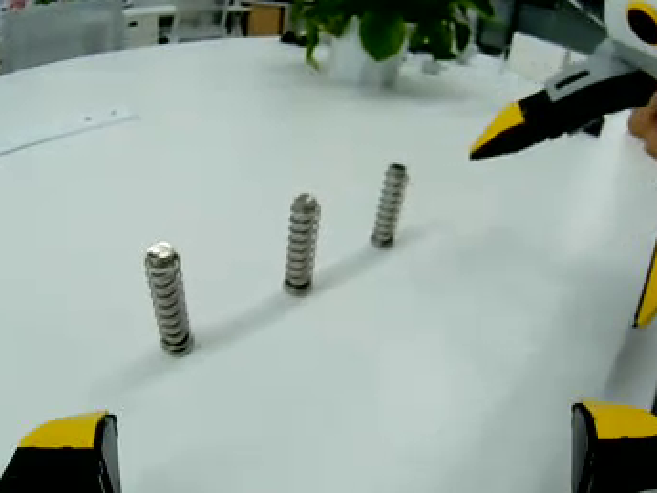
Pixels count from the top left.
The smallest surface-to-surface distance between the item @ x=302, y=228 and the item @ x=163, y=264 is 6.6 cm.
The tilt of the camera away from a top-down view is 55 degrees.
